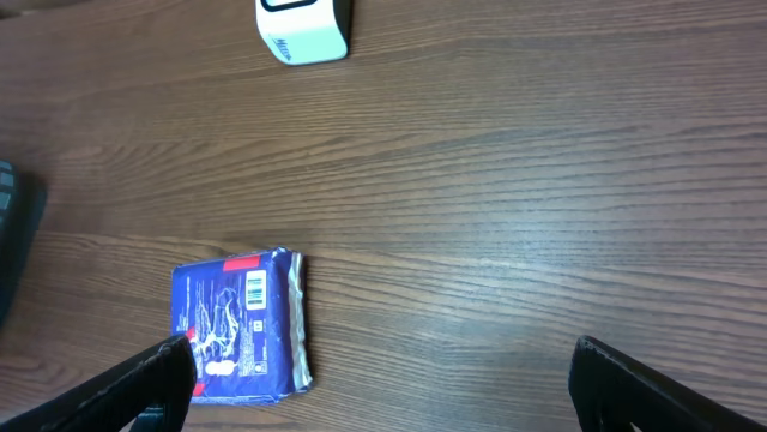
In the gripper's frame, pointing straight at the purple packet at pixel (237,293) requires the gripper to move down.
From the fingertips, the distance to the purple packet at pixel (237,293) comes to 281 mm.
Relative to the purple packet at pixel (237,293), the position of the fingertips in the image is lower.
